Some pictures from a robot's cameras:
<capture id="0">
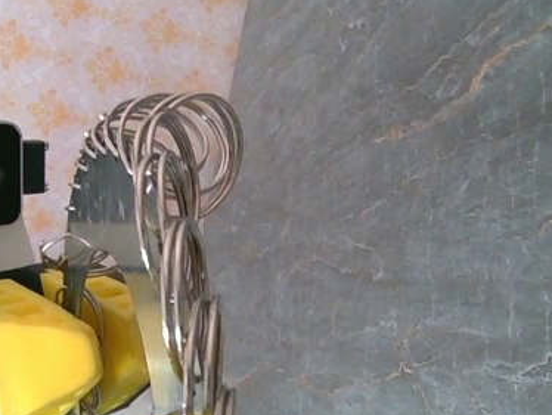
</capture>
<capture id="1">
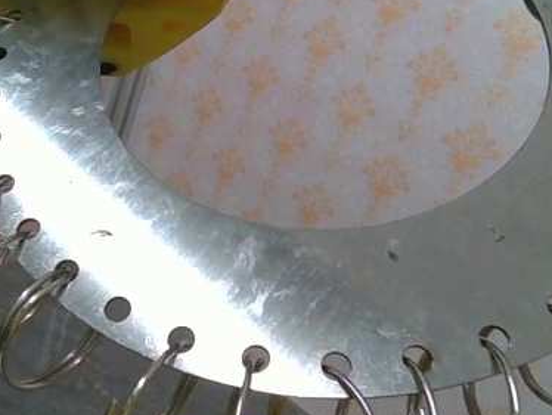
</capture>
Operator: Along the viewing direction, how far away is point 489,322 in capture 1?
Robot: 8.6 cm.
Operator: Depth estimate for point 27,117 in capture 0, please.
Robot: Looks like 72.5 cm.
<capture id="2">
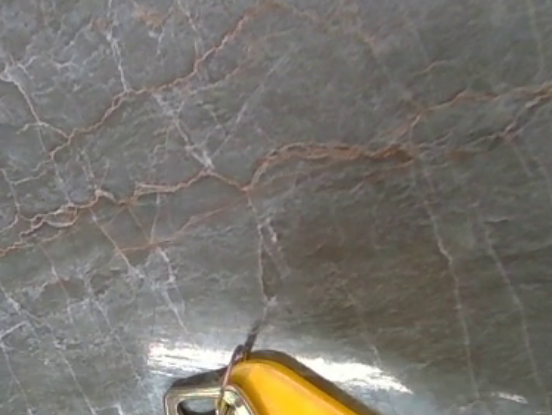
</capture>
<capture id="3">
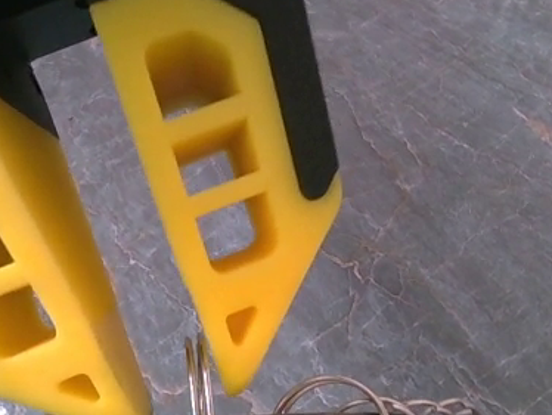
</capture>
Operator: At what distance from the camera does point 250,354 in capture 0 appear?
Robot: 57.2 cm.
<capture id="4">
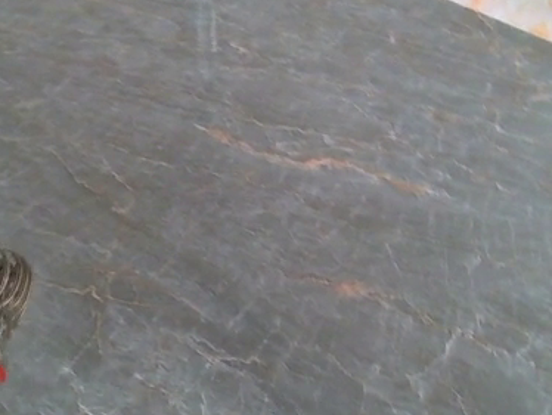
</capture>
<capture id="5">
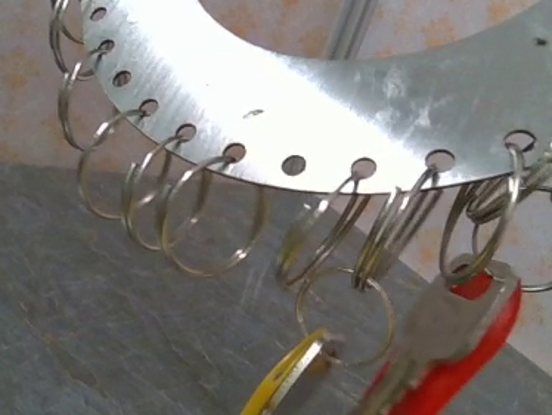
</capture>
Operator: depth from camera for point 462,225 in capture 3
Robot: It's 33.7 cm away.
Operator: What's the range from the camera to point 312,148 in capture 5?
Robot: Roughly 9.7 cm.
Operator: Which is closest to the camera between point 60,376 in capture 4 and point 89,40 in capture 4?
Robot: That's point 60,376 in capture 4.
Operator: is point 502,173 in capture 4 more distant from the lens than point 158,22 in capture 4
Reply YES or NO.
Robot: NO
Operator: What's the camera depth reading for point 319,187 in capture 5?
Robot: 9.4 cm.
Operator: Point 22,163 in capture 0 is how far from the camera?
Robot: Approximately 22.6 cm.
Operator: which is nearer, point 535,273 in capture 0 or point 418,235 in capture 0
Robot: Closer: point 535,273 in capture 0
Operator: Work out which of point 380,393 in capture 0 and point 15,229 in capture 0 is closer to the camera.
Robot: Point 15,229 in capture 0, by the look of it.
